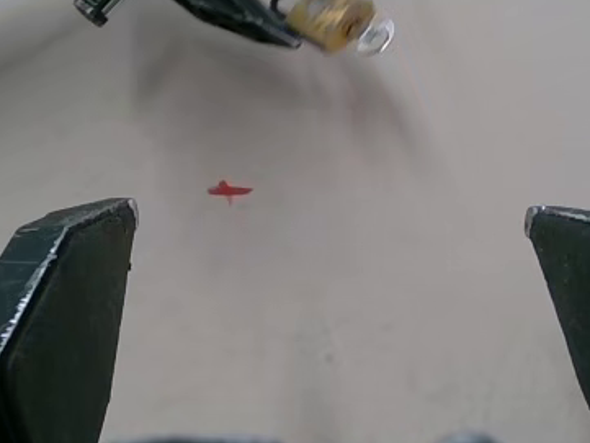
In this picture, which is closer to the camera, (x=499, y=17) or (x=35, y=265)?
(x=35, y=265)

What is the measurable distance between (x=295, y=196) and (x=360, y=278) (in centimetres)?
4.3

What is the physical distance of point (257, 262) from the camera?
21.4 cm

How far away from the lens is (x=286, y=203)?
0.748ft

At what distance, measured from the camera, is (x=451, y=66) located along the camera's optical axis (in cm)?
25.9

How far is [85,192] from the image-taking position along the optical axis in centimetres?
24.9

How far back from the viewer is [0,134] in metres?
0.281

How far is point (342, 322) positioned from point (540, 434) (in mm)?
60

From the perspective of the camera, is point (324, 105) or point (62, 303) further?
point (324, 105)

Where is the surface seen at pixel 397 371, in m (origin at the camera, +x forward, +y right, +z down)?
(0.181, 0.028, 0.041)

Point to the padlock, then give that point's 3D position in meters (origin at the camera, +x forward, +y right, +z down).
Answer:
(337, 13), at (0.223, 0.015, -0.072)

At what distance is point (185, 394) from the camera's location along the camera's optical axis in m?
0.187

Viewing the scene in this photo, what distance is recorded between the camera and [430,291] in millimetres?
195

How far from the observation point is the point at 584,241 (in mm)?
87

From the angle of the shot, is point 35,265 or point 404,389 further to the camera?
point 404,389

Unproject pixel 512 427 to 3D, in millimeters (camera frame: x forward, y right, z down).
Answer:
(166, 55, 52)

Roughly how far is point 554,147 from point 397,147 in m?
0.054

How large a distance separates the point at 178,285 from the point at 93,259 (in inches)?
5.19
